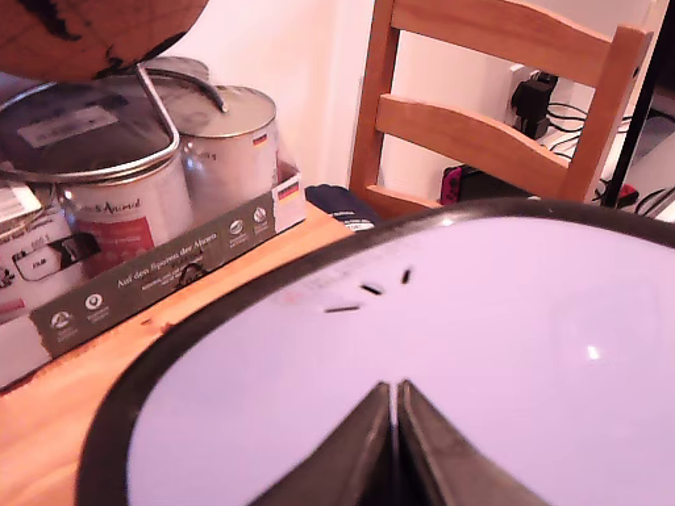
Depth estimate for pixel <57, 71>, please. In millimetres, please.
401 millimetres
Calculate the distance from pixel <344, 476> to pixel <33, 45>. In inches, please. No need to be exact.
15 inches
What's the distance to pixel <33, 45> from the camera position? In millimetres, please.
379 millimetres
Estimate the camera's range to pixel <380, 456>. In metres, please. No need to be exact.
0.10 metres
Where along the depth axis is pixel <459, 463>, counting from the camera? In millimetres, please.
91 millimetres
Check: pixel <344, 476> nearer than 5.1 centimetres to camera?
no
